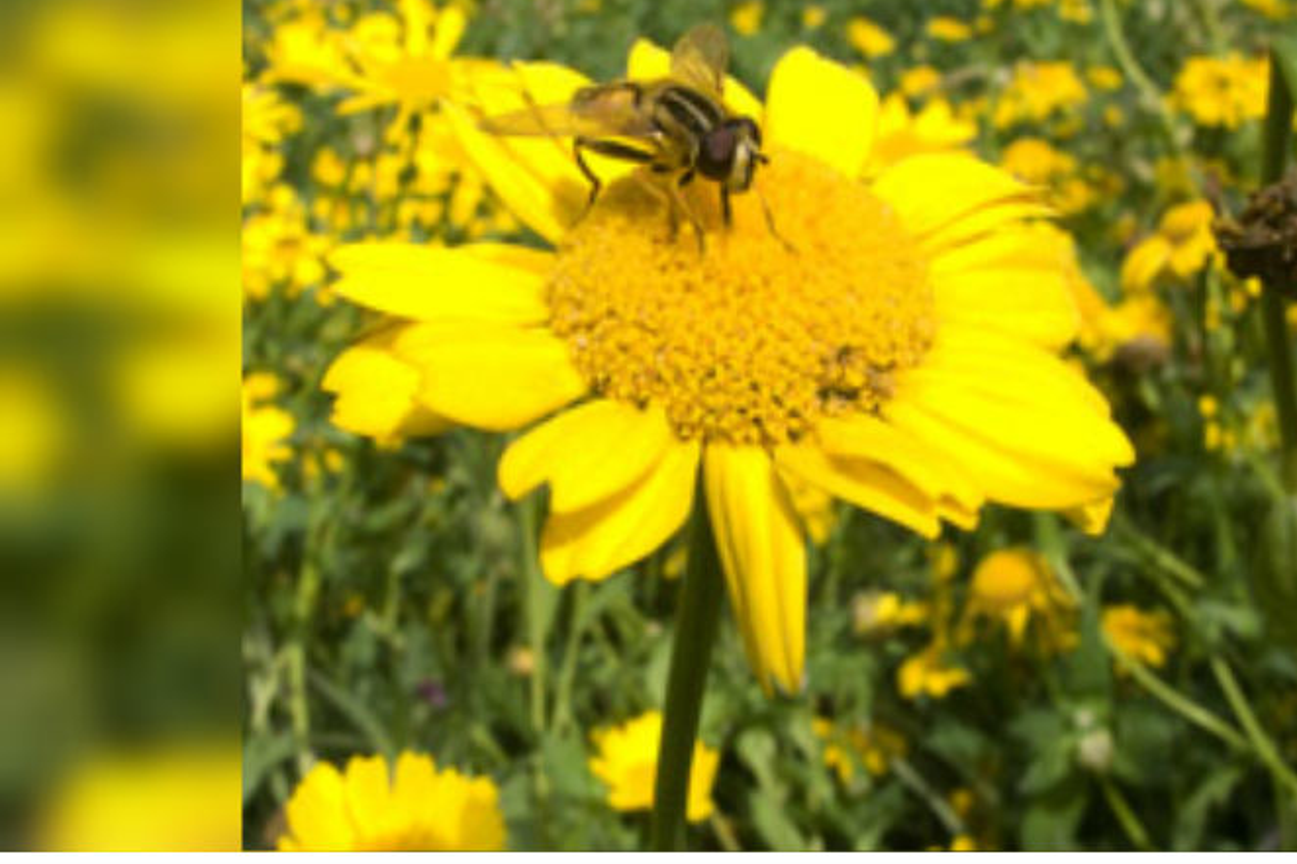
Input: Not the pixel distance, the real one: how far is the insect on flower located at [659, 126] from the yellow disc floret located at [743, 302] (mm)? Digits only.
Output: 13
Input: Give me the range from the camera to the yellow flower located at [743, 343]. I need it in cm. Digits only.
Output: 11.0
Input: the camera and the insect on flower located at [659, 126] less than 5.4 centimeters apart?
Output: No.
